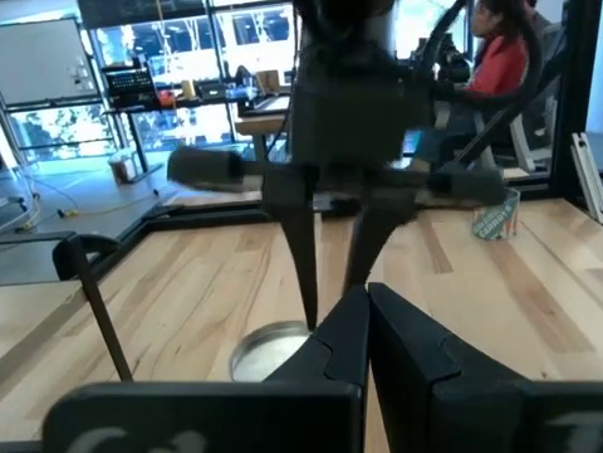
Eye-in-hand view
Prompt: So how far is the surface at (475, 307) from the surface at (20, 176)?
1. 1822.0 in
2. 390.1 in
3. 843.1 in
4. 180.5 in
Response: 4.

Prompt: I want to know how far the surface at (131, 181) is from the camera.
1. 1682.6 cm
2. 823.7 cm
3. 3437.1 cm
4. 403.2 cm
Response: 4.

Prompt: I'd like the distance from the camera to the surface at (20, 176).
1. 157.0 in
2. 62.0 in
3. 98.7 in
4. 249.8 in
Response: 1.

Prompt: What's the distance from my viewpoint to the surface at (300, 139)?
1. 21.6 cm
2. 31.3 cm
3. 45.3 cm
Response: 1.

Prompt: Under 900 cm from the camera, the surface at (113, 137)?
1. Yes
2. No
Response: 1.

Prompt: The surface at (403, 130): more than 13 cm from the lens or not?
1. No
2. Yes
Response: 2.

